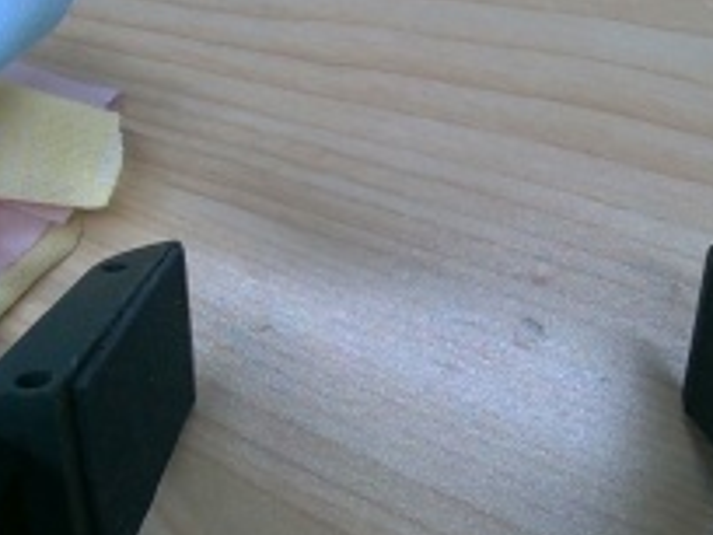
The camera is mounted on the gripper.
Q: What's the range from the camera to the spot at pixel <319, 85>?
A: I'd estimate 13.0 cm.
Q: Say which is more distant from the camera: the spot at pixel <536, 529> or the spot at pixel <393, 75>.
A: That's the spot at pixel <393, 75>.
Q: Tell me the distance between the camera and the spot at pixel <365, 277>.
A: Depth: 11.2 cm.
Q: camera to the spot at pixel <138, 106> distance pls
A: 12.9 cm or so.
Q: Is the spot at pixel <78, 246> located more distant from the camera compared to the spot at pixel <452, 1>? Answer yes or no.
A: No.
